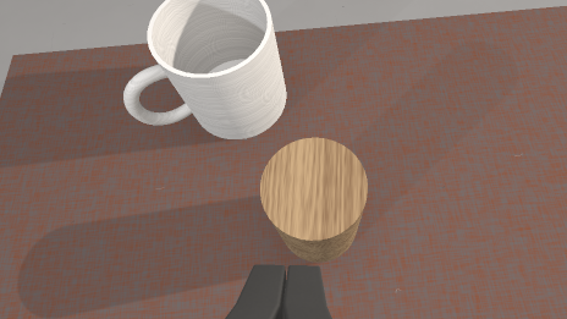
### Find which of the mug located at 213,44 and the cylinder located at 314,197 is closer to the robot's fingertips. Return JSON.
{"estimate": "cylinder"}

### Sideways distance, fingertips to point 207,282 (cm)? Return JSON. Positive means right.
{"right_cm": -7}

### How far are you from point 306,214? Measure from the fingertips. I need it in cm. Return JSON.
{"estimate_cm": 8}

### What is the projected distance from the fingertips to point 207,282 along the approach direction (cm)? Return JSON.
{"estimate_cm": 12}

